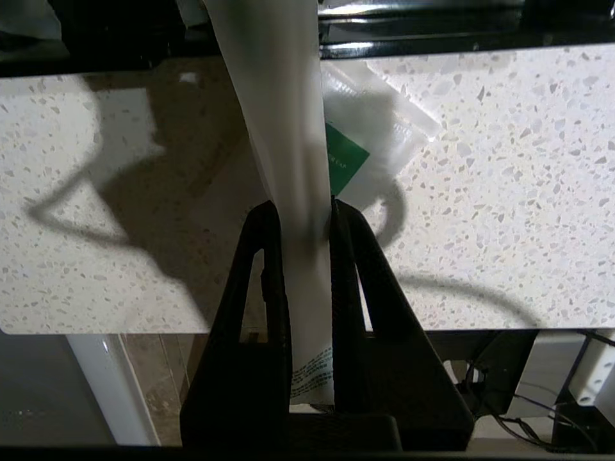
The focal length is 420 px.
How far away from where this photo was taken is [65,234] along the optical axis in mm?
204

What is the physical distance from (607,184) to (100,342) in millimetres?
608

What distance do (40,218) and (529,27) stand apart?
0.708 feet

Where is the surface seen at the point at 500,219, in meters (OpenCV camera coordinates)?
(0.092, -0.005, 0.210)

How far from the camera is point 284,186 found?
12.2 cm

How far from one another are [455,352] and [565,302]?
23.6 centimetres

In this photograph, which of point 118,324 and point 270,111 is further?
point 118,324

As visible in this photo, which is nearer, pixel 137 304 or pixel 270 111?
pixel 270 111

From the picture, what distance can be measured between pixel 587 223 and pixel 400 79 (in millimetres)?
120

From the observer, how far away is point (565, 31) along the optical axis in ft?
0.392

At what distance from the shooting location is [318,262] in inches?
5.18

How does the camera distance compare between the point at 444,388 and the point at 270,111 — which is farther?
the point at 270,111

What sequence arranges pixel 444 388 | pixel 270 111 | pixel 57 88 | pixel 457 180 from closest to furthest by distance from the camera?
pixel 444 388
pixel 270 111
pixel 57 88
pixel 457 180

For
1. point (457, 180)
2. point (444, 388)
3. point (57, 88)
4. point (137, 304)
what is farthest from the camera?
point (137, 304)

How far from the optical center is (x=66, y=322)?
23.9cm

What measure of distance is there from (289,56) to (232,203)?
0.102 metres

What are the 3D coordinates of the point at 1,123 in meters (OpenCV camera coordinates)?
(-0.134, -0.047, 0.172)

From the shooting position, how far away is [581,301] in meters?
0.244

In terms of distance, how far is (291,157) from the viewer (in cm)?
11.8

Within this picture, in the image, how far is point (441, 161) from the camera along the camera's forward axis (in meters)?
0.191

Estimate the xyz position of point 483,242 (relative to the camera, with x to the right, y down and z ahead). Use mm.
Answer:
(87, 6, 218)

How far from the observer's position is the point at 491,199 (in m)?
0.204

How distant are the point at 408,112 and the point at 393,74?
0.017m
